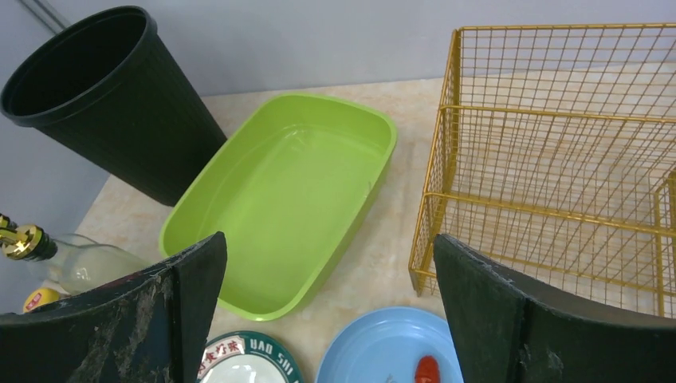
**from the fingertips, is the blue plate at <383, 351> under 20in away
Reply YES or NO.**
YES

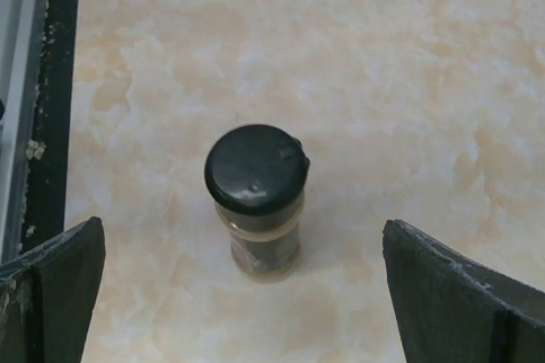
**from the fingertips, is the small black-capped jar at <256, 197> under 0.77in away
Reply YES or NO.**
NO

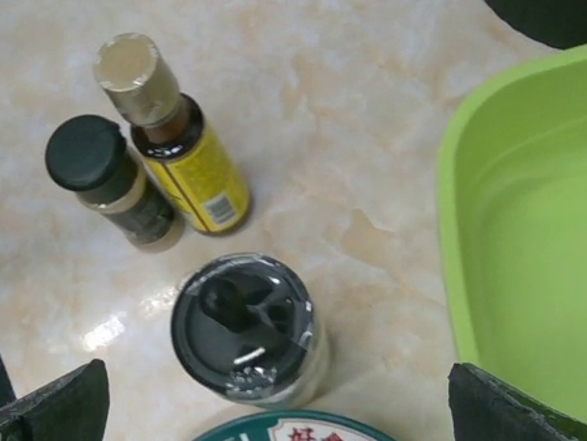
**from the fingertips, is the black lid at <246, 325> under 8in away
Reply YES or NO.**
YES

